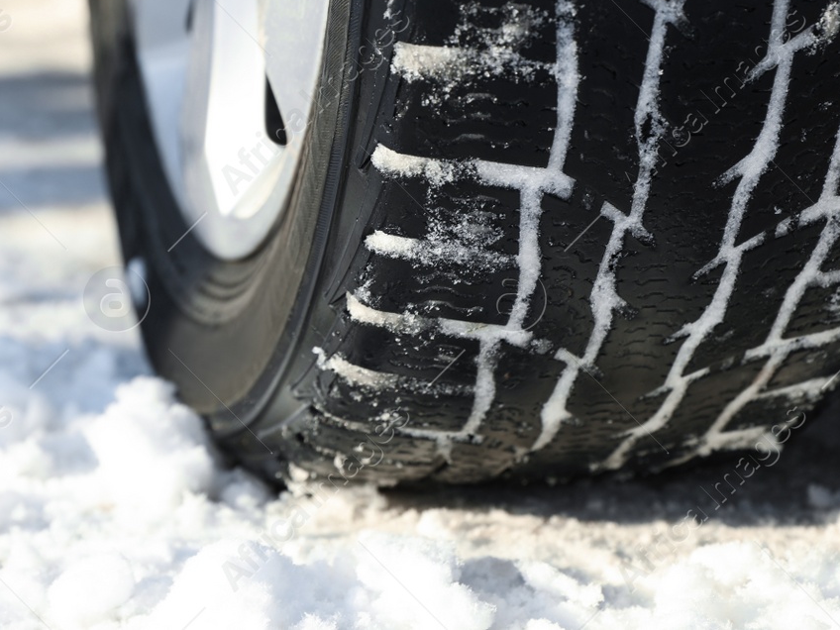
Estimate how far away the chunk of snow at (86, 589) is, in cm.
153.6
